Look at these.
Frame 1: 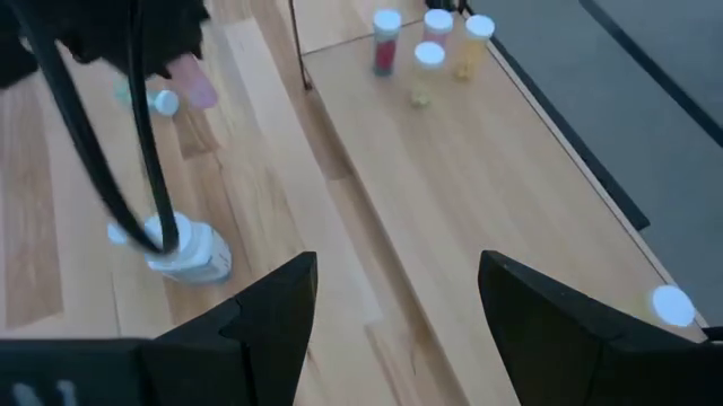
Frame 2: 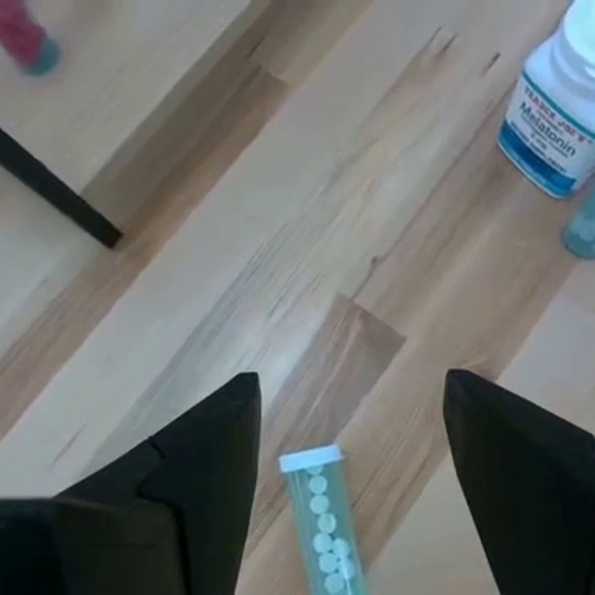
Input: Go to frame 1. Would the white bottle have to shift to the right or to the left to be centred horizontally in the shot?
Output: right
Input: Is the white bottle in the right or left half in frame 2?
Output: right
